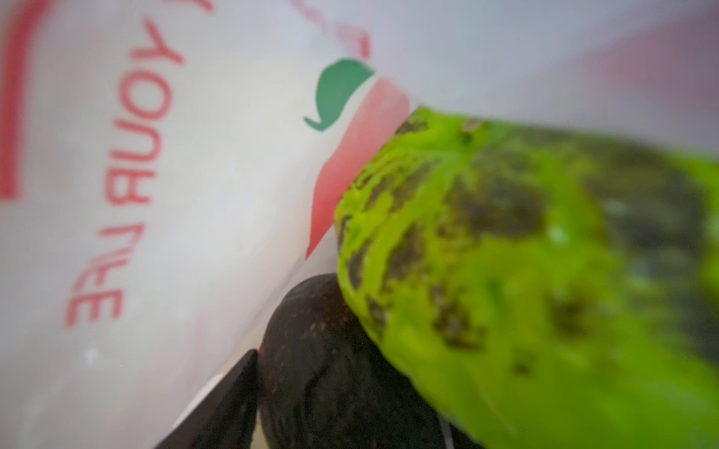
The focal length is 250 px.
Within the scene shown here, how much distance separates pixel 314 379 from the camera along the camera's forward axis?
0.211ft

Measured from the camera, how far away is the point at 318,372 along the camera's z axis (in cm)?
6.5

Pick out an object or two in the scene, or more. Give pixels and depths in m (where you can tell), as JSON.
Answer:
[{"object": "dark avocado", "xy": [330, 369], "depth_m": 0.064}, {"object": "green bumpy fruit", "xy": [525, 272]}]

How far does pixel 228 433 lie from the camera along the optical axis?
0.07m

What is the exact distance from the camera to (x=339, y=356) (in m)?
0.07

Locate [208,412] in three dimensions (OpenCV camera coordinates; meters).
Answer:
(-0.036, 0.046, 0.063)

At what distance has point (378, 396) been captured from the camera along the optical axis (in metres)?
0.06

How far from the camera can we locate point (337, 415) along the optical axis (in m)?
0.06

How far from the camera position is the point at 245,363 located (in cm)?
8.2

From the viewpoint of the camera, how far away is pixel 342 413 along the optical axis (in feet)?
0.20

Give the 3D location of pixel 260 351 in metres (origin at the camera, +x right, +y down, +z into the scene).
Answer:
(-0.030, 0.042, 0.084)
